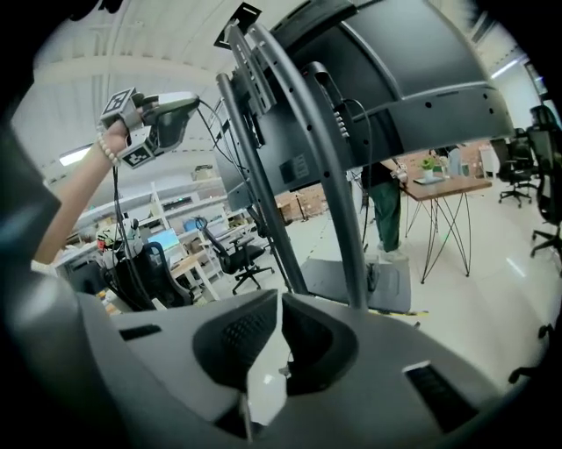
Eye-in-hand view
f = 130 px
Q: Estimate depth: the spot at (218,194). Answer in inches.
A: approx. 129.5 in
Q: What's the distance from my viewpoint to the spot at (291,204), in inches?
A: approx. 175.9 in
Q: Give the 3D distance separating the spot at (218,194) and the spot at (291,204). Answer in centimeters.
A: approx. 236.3 cm
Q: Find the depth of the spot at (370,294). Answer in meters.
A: approx. 0.354 m
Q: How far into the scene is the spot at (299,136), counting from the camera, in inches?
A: approx. 12.6 in
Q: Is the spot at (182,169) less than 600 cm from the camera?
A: yep
